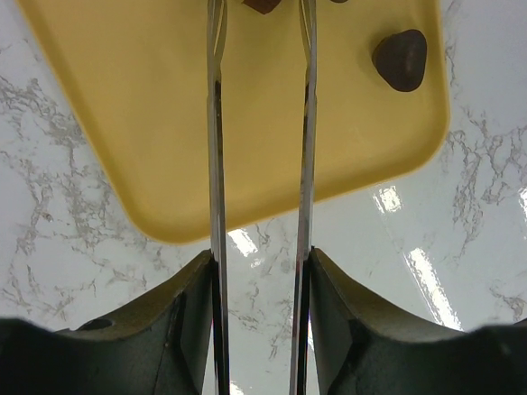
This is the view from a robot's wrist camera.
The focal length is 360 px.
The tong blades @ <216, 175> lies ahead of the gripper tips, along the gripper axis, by 8.9 cm.
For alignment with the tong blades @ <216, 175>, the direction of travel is left.
